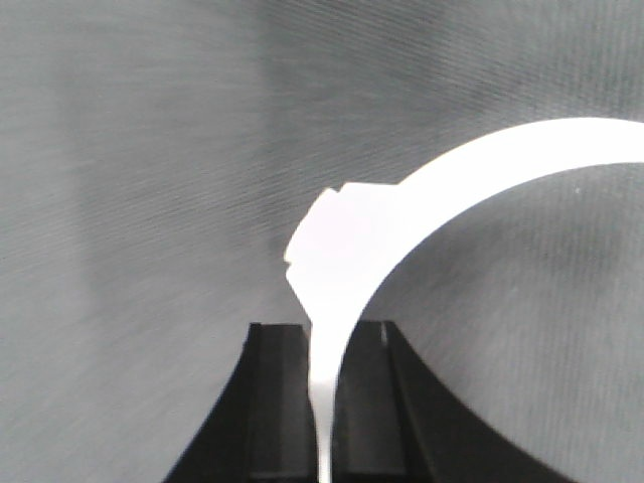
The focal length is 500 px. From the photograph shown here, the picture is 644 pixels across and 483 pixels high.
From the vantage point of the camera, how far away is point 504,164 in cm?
12.3

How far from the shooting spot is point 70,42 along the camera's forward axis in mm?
157

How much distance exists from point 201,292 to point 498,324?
98 mm

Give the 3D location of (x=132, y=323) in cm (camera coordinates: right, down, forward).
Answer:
(-6.4, 3.4, 17.2)

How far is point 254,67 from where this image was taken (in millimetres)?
152

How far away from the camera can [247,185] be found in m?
0.16

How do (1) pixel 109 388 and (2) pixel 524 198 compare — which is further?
(1) pixel 109 388

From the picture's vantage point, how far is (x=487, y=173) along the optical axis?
0.392ft

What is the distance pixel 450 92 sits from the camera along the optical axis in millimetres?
150

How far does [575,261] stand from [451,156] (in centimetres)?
6.9

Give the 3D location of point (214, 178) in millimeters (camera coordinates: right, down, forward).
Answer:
(-33, -15, 160)

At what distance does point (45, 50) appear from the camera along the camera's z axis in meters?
0.16

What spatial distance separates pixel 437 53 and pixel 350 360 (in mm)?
97

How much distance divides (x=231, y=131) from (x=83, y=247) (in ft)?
0.21

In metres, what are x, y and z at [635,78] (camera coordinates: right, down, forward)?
(0.090, -0.041, 0.143)

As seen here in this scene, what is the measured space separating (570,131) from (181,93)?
0.11m

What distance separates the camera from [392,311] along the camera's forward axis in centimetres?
16.4

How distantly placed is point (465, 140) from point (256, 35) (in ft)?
0.23

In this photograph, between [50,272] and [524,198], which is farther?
[50,272]

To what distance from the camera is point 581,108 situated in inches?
5.78
